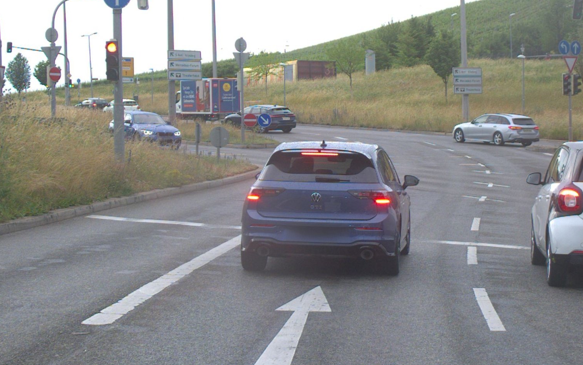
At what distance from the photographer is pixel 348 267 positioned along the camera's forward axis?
588 inches

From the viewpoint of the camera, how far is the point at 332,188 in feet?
46.3

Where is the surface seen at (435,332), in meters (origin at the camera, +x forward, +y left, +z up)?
(10.68, -1.16, -1.19)

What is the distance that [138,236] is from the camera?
1877cm

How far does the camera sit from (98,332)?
1028cm

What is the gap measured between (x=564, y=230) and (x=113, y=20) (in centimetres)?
1588

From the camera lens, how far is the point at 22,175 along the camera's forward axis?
72.5ft

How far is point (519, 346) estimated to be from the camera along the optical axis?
32.5 ft

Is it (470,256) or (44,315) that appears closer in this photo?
(44,315)

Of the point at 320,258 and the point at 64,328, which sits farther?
the point at 320,258

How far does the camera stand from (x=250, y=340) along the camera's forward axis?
9934 millimetres

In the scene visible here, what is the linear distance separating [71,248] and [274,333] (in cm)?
714

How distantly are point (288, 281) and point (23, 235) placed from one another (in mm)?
5816

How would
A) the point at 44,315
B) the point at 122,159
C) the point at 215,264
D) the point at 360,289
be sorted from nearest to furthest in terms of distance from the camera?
the point at 44,315, the point at 360,289, the point at 215,264, the point at 122,159

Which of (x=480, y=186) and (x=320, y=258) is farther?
(x=480, y=186)

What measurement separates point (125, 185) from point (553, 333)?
1581 cm

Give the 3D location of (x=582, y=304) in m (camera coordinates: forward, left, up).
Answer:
(12.79, -2.79, -1.16)

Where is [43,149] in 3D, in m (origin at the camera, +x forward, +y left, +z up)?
(23.61, 4.42, 0.58)

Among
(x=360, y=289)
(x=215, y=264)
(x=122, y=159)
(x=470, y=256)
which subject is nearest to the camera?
(x=360, y=289)

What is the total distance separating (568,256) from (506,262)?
10.8 ft

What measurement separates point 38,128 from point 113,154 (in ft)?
4.98

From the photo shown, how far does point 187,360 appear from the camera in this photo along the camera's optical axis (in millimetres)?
9200

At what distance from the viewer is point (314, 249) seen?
1405 cm
